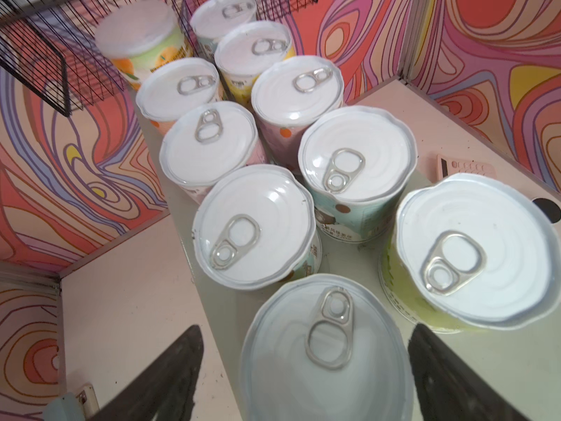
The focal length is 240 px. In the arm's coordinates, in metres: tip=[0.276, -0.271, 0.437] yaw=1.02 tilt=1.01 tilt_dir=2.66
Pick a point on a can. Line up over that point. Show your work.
Can: at (298, 89)
Going straight down, the gripper lands at: (305, 344)
Gap right in the image ≈ -0.002 m
Gap up in the image ≈ 0.168 m
Image right, in the arm's axes = (cos(yaw), sin(yaw)) = (cos(1.02), sin(1.02)) = (0.523, 0.852)
Image up, in the arm's axes = (-sin(yaw), cos(yaw)) = (-0.852, 0.523)
Move = gap right · image right + gap up · image up = -0.002 · (0.523, 0.852) + 0.168 · (-0.852, 0.523) = (-0.144, 0.086) m
Target = tip + move = (0.276, -0.271) + (-0.144, 0.086) = (0.132, -0.185) m
Distance to move = √((-0.144)² + 0.086²) = 0.168 m
Lined up already (within 0.02 m)? 0.168 ≥ 0.02, so no
